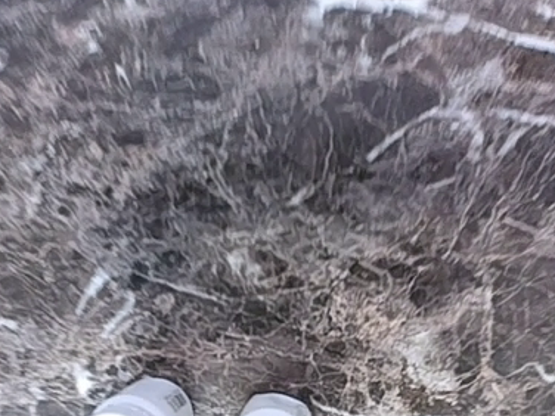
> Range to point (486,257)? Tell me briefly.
Approximately 8.3 inches.
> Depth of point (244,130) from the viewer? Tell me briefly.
Point (244,130) sits about 8.6 inches away.
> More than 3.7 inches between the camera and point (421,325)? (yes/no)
yes
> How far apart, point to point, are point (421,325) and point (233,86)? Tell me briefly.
I get 5.2 inches.
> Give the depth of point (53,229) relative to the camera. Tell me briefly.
Close to 8.4 inches.
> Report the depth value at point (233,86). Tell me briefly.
It's 8.7 inches away.
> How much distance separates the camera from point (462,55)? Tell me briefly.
Approximately 8.8 inches.
